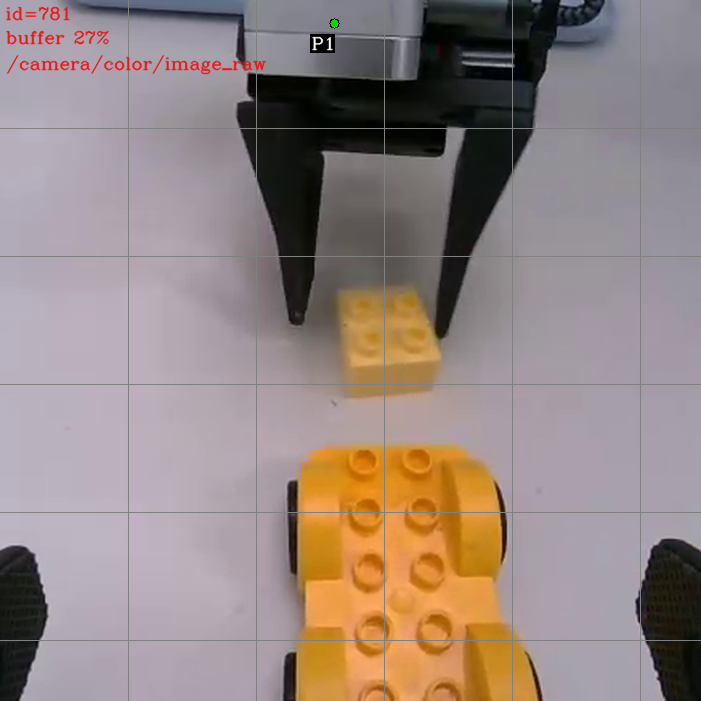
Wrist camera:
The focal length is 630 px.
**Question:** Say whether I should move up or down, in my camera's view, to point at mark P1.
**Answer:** up

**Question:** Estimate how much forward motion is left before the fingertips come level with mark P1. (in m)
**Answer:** 0.100 m

